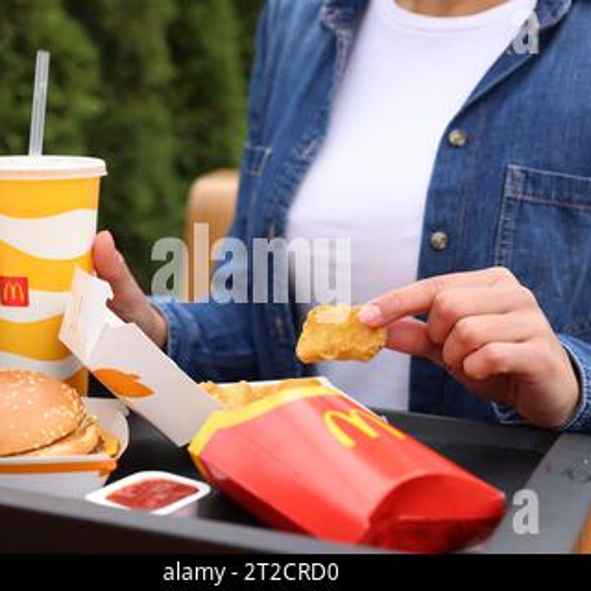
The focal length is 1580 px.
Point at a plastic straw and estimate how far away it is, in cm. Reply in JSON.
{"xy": [39, 102], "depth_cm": 97.0}
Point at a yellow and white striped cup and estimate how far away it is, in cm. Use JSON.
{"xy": [32, 253], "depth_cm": 94.3}
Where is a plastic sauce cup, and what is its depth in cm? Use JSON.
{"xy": [148, 488], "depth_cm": 86.4}
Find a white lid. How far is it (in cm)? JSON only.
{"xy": [34, 167], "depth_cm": 94.8}
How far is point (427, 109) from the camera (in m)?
1.165
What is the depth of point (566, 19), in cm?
110.5
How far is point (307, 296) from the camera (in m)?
1.207
